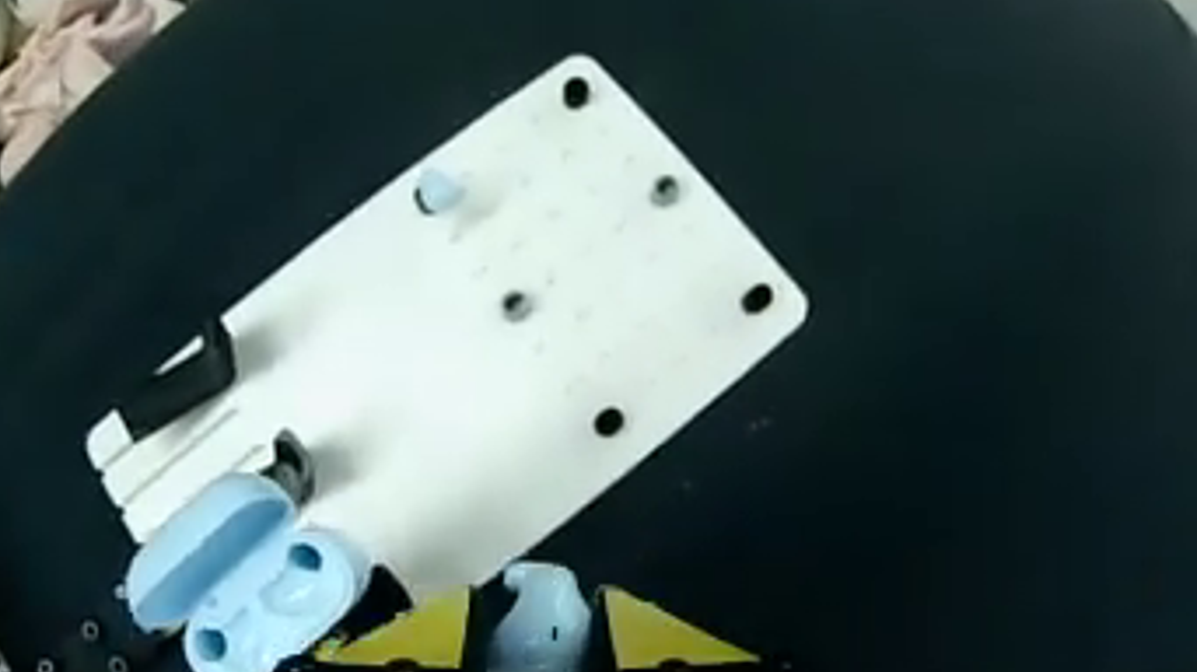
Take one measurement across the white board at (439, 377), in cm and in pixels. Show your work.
Real size ≈ 16.0 cm
Edge pixels: (327, 236), (559, 526)
Apparent size = √((559 − 327)² + (526 − 236)²) = 371 px
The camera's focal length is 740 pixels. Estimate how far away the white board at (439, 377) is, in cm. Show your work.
Distance from the camera = focal length × real size ÷ apparent size = 740 × 16.0 ÷ 371 = 31.9 cm
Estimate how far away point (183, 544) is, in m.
0.143
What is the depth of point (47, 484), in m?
0.304
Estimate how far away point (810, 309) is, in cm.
31.1
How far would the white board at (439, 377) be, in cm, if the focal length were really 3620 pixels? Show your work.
Distance from the camera = focal length × real size ÷ apparent size = 3620 × 16.0 ÷ 371 = 156.1 cm
